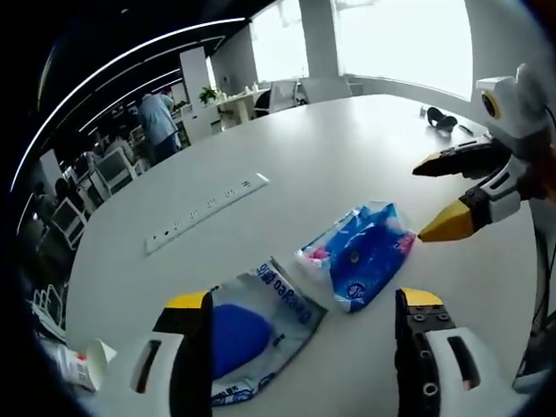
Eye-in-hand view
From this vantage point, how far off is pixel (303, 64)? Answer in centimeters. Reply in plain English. Measured from the camera, pixel (303, 64) is 241.4 centimeters away.
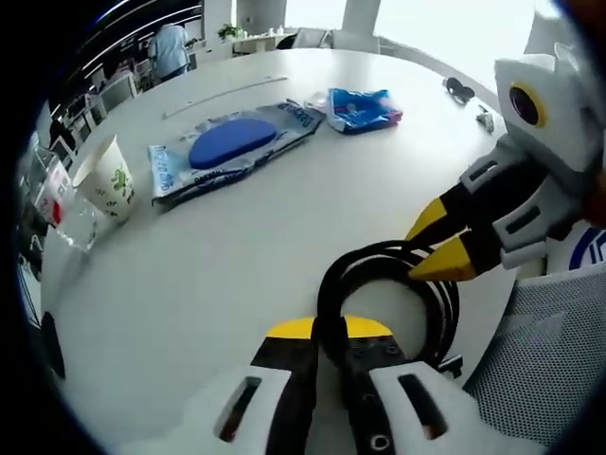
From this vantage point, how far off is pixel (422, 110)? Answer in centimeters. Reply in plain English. Measured from the camera, pixel (422, 110) is 35.3 centimeters away.
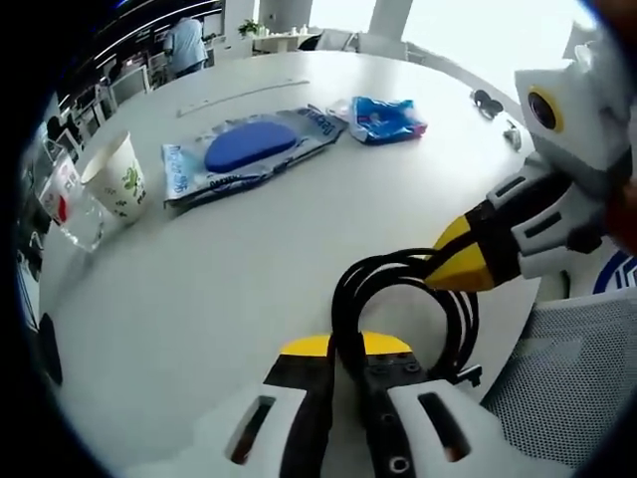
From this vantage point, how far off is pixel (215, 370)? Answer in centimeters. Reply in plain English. Measured from the camera, pixel (215, 370) is 10.3 centimeters away.
